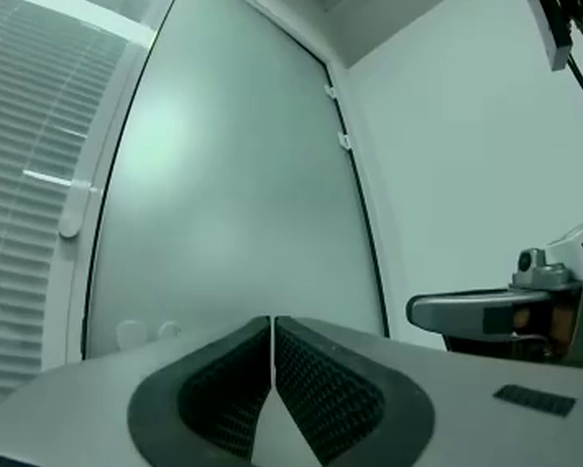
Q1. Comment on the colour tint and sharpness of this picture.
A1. The image has a cool greenish tint and looks somewhat soft.

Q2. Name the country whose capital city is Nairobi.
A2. Kenya

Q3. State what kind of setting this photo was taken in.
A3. Indoors, in a room with pale walls

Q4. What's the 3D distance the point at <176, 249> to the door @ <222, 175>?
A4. ~7.8 inches

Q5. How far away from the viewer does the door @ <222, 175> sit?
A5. ~20.4 inches

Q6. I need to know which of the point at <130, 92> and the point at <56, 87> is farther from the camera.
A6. the point at <130, 92>

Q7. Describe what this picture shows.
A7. A low, upward-tilted view past dark gripper fingers shows a pale surface, a large frosted panel, horizontal blinds on the left and part of a metallic device on the right.

